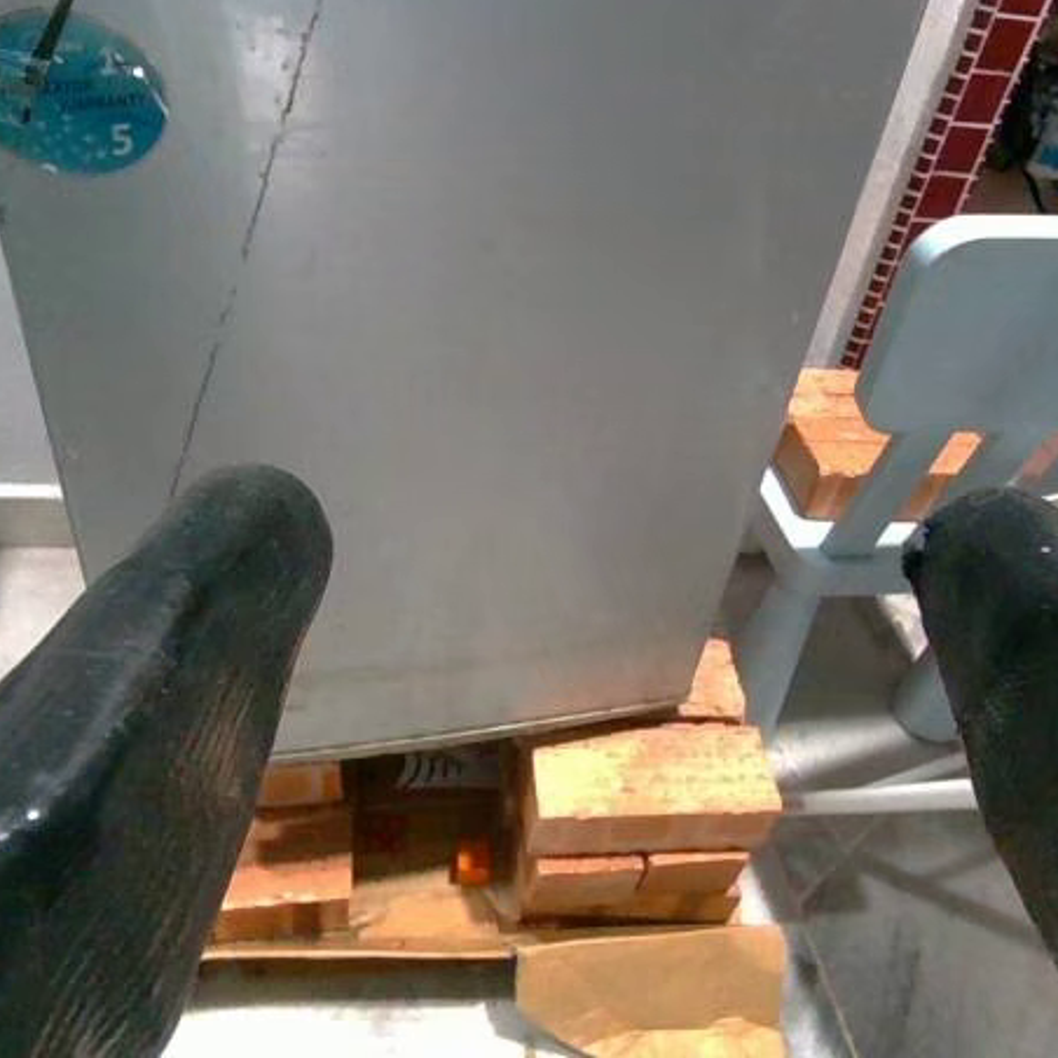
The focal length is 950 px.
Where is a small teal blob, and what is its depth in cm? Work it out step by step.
Position in the image: (85, 111)
Endpoints: (38, 162), (97, 24)
Size in pixels = sqrt((97 - 38)**2 + (162 - 24)**2) = 150 px
Physical size ~ 6.5 cm
Distance from the camera = focal length * physical size / size in pixels = 950 * 6.5 / 150 = 41.2 cm
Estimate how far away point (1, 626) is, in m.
1.03
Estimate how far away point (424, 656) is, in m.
0.68
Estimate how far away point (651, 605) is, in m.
0.71
